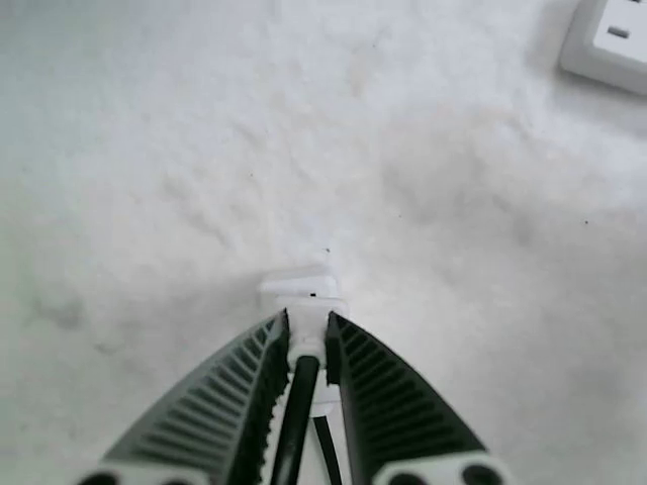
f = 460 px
Q1. Is the point at x=529, y=200 more in the foreground than the white outlet socket seen at x=609, y=39?
A1. No.

Q2. How far is the white outlet socket seen at x=609, y=39 to the point at x=529, y=200? Answer in centimeters.
A2. 6.0

Q3. Measure the point at x=221, y=327 to the point at x=432, y=60, straight line. Answer in centimeters.
A3. 13.6

Q4. From the camera's point of view, is the point at x=481, y=423 more than 10 centimeters away?
A4. Yes.

